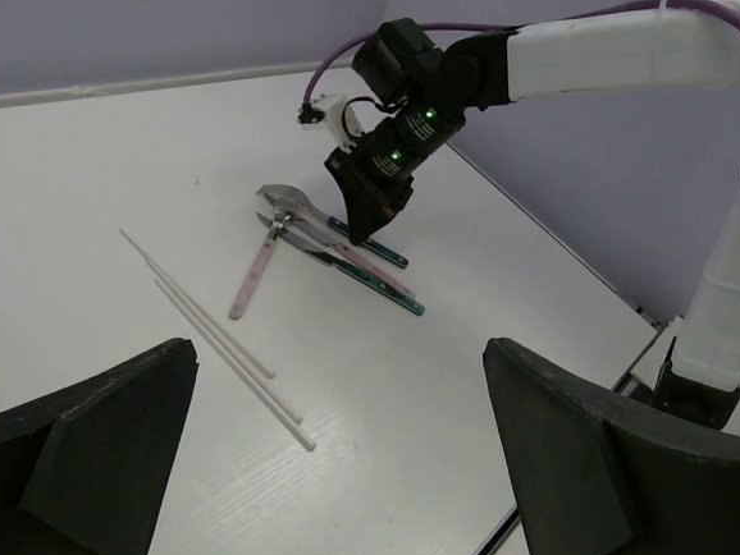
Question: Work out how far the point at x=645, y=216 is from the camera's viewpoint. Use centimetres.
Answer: 75.8 cm.

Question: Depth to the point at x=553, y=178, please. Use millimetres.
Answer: 837 mm from the camera.

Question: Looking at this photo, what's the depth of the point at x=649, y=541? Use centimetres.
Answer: It's 6.7 cm away.

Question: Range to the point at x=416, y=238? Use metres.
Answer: It's roughly 0.680 m from the lens.

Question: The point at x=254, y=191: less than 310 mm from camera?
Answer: No.

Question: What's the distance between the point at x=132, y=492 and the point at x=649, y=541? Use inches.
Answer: It's about 3.9 in.

